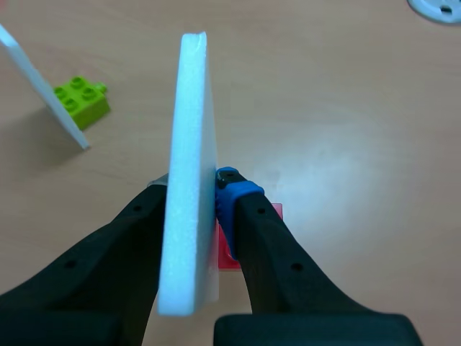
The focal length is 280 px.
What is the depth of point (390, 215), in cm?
20.9
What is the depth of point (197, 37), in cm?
8.8
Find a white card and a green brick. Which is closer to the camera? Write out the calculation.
White card: pixel (189, 181), depth ≈ 7.4 cm
Green brick: pixel (81, 103), depth ≈ 22.0 cm
Depths: 7.4 < 22.0
Answer: white card
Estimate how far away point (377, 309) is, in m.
0.181
